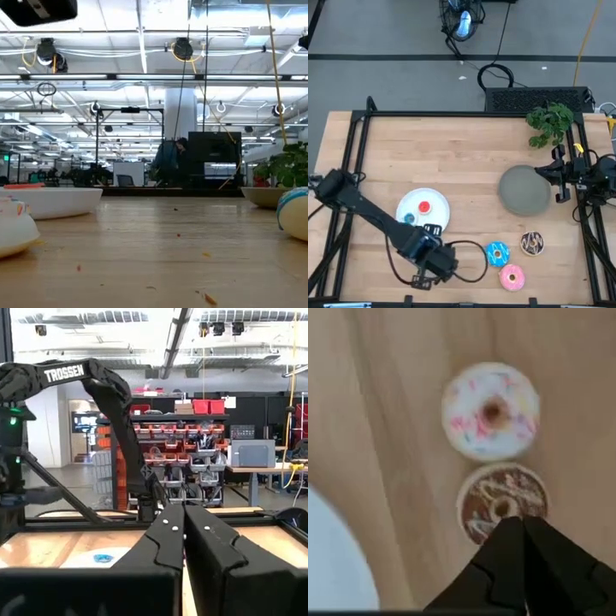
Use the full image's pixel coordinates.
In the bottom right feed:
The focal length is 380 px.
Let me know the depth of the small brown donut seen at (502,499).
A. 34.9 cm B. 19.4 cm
B
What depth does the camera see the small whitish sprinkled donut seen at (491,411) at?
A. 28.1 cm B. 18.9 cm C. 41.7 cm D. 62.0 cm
B
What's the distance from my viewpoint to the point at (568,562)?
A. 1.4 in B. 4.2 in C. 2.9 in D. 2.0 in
C
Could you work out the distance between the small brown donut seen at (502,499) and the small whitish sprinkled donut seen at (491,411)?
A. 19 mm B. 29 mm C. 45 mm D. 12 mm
C
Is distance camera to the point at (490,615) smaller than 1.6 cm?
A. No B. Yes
A
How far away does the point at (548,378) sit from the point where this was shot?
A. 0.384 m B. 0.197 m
B
